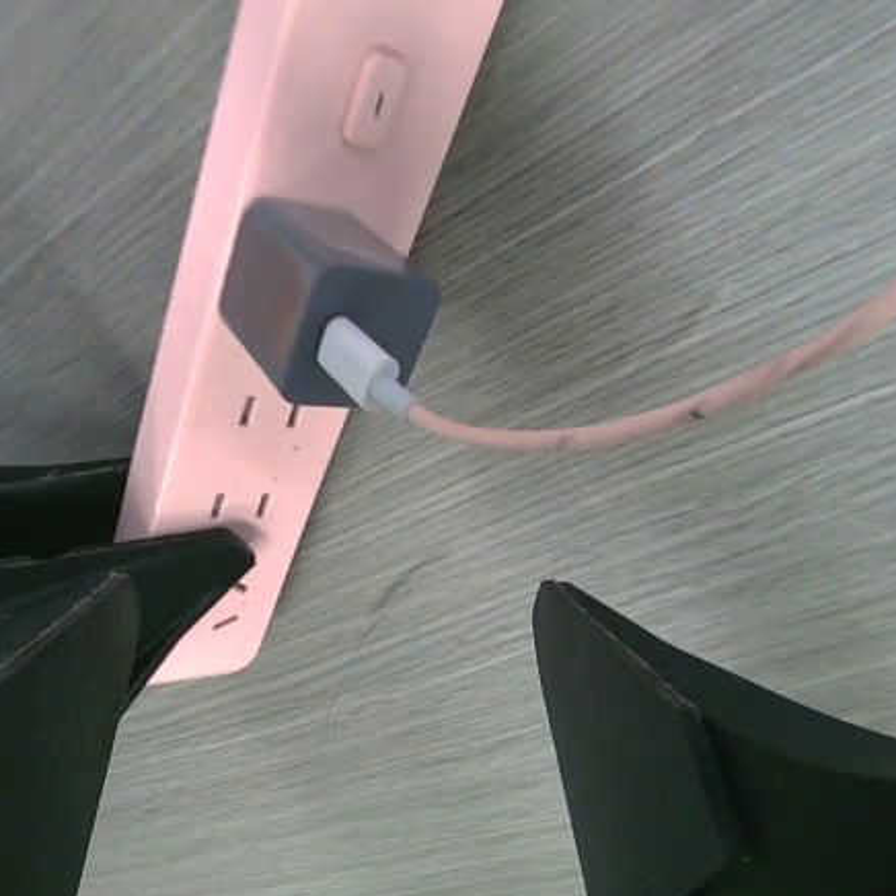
- Say whether the pink power strip is less than 0.06 m from the pincer tips.
Options: Yes | No
- No
- Give me the side offset to the dark grey plug, measured from the fingertips.
- Left by 0.004 m.
- Would the dark grey plug remain out ahead of the end effector after it moves 0.02 m forward?
Options: No | Yes
- Yes
